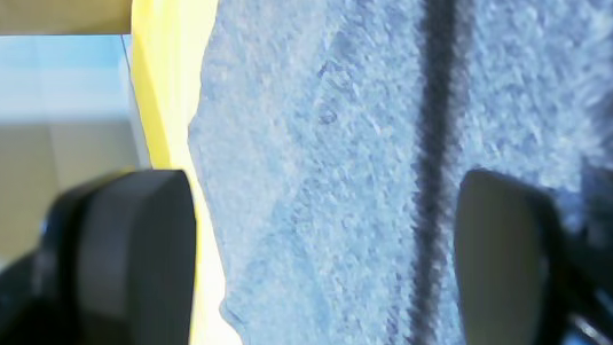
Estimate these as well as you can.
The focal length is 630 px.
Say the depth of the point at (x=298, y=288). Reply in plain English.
About 341mm from the camera.

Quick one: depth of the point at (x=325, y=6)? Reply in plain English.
277mm.

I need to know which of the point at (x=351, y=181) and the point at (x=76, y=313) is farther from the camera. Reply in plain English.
The point at (x=351, y=181).

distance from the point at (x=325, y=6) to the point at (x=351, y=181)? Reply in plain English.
It's about 75mm.

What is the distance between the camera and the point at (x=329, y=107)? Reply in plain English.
Depth: 278mm.

